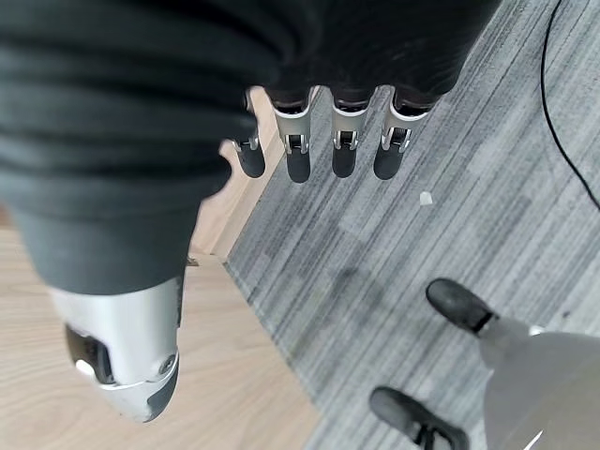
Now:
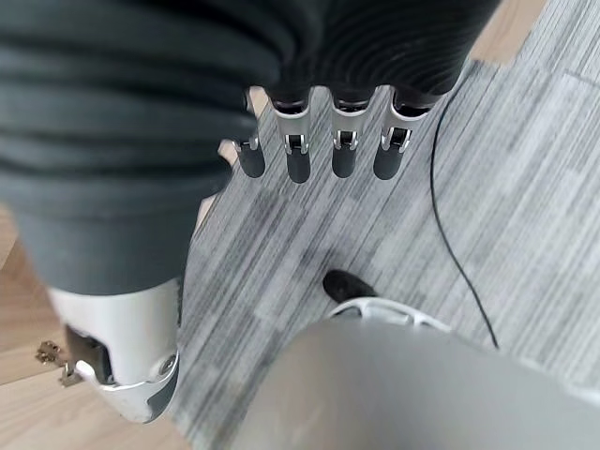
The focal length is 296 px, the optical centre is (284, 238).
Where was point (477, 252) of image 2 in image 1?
[595, 149]
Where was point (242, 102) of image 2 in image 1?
on the gripper
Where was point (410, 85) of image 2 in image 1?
on the gripper
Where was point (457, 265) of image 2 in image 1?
[571, 164]
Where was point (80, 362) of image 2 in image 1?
on the gripper
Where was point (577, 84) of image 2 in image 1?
out of view
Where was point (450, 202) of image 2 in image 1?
[562, 97]
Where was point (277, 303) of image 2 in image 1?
[362, 214]
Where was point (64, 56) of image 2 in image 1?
on the gripper
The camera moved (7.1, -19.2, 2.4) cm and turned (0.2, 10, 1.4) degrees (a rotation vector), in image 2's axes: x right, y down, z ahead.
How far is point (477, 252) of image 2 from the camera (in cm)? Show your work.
Same point in image 1: (595, 149)
Lens distortion: small
With the camera's turn undone = (595, 149) rotated by (-0.2, -10, -1.4) degrees = (500, 157)
Disparity in y = 157 - 252 = -95 px
Pixels from centre = 157 - 238 = -81 px
Depth = (focal length · move down - pixels from centre · move ahead) / disparity = (296 · (-19.2) - (-81) · 2.4) / (-95) = (-5683.2 - (-194.4)) / (-95) = -5488.8 / (-95) = 57.8 cm
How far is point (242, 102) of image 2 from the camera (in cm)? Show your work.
Same point in image 1: it moves with the camera, so can't triangulate
Estimated depth ≈ 6.2 cm
